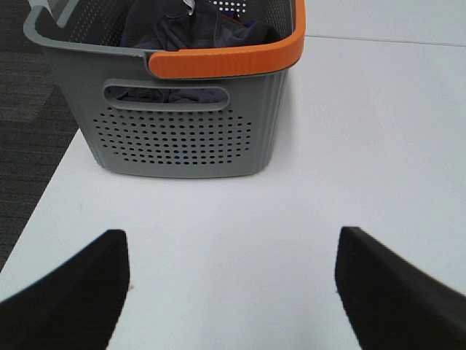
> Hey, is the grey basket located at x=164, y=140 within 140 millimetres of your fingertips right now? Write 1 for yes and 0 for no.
0
